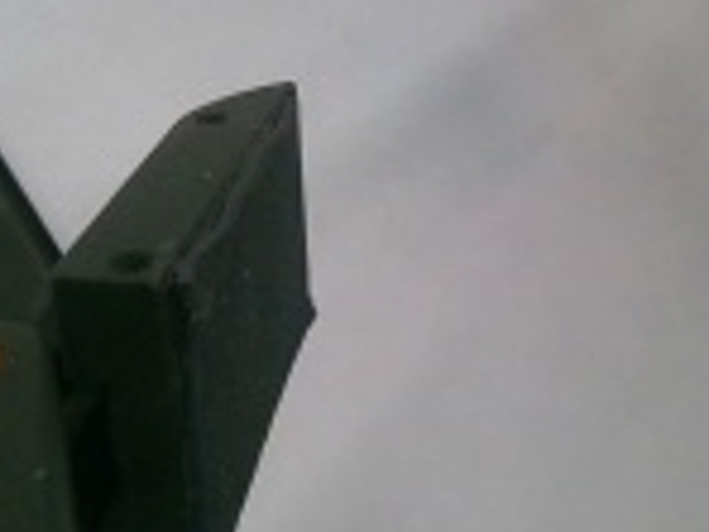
**Question:** Checking: how far is the point at 428,496 from my camera right now in millimeters?
**Answer:** 201 millimetres

**Question:** Measured from the camera, is the point at 74,222 farther than the point at 11,342? Reply YES or NO.
**Answer:** YES

**Question:** Tell me the distance between the point at 371,496 and the point at 428,496. (in millimeters)
**Answer:** 11 millimetres

**Question:** Let me check the distance from the point at 471,395 to the point at 11,208. (in millimeters)
**Answer:** 93 millimetres

**Question:** I need the actual distance from the point at 11,342 to the point at 74,222, not the on-screen one. (in millimeters)
**Answer:** 131 millimetres

